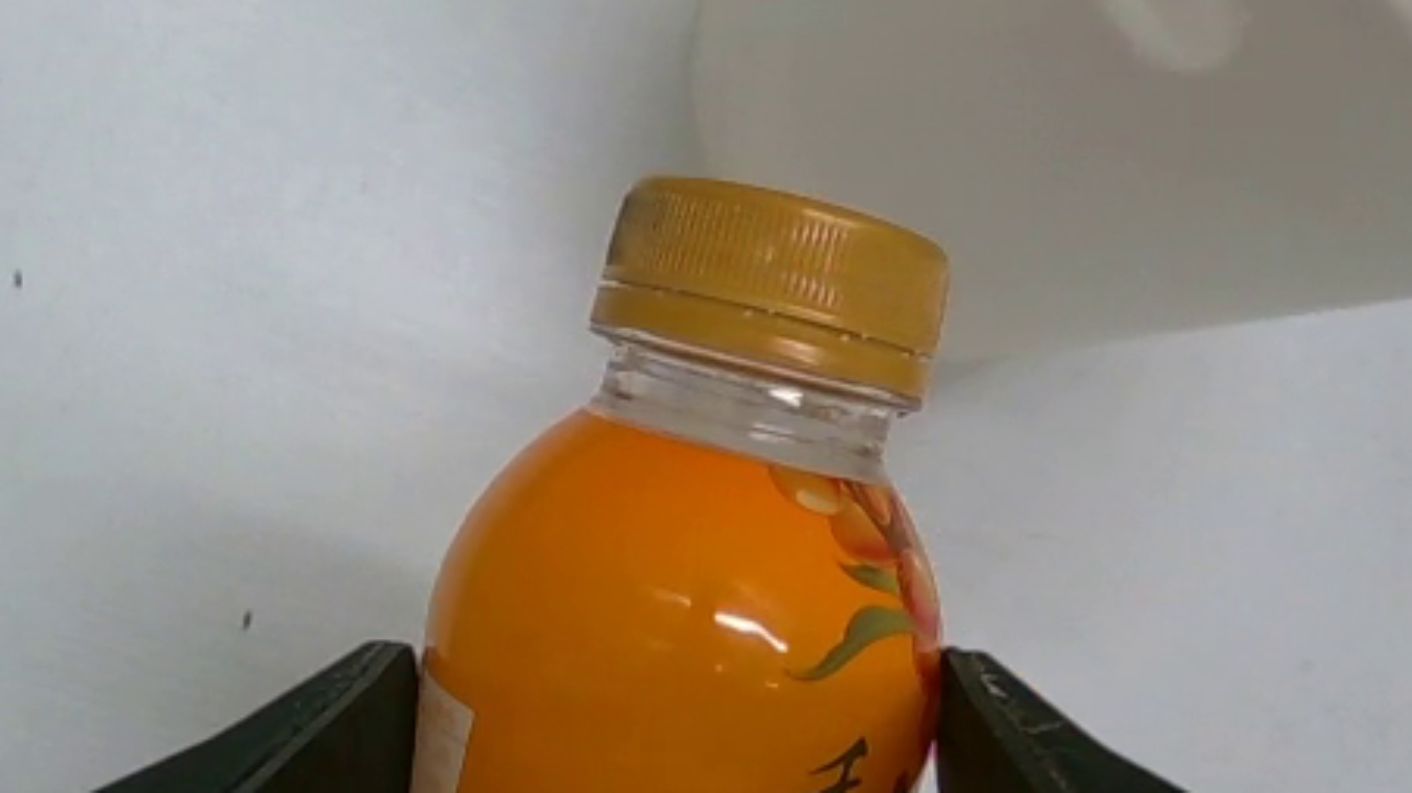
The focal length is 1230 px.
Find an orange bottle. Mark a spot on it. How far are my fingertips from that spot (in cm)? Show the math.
Where the fingertips would meet: at (672, 677), depth ~ 14.9 cm
Orange bottle: at (682, 625), depth ~ 12.0 cm
Ahead = object depth - fingertip depth = 12.0 - 14.9 = -2.9 cm
Right of the fingertips ~ 0.2 cm
Down from the fingertips ~ -0.8 cm
Total distance = sqrt(ahead**2 + right**2 + down**2) = sqrt((-2.9)**2 + 0.2**2 + (-0.8)**2) = 3.0 cm
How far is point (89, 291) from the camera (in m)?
0.322
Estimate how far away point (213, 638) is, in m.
0.330
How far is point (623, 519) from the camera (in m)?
0.126
